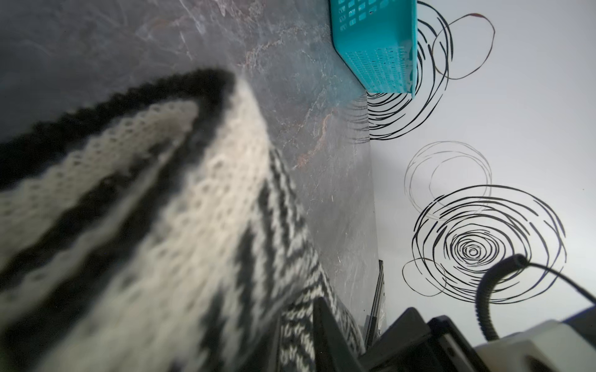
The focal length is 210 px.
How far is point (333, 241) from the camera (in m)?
0.27
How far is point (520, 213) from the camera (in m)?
0.49
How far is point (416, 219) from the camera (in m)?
0.60
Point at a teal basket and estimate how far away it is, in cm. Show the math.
Pixel: (373, 26)
Opposite edges: (335, 48), (416, 48)
Apparent size = 416 - 335 = 81 px
Physical size: about 10.3 cm
Distance = focal length * physical size / apparent size = 210 * 10.3 / 81 = 26.7 cm
